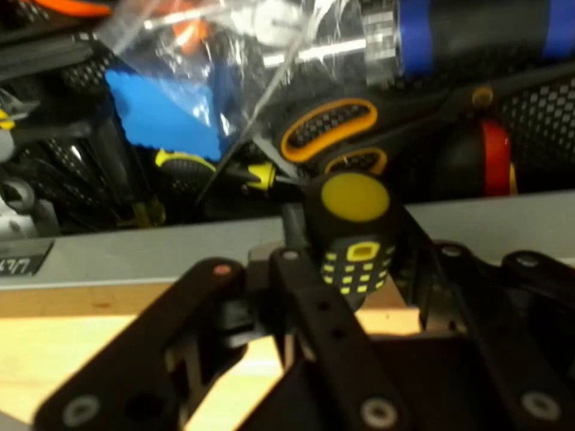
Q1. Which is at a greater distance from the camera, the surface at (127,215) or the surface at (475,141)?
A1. the surface at (127,215)

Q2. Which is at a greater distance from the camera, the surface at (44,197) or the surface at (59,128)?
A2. the surface at (44,197)

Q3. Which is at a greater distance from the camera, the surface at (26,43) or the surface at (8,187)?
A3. the surface at (8,187)

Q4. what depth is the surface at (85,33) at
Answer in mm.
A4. about 217 mm

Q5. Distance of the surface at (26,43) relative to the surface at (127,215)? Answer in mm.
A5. about 123 mm

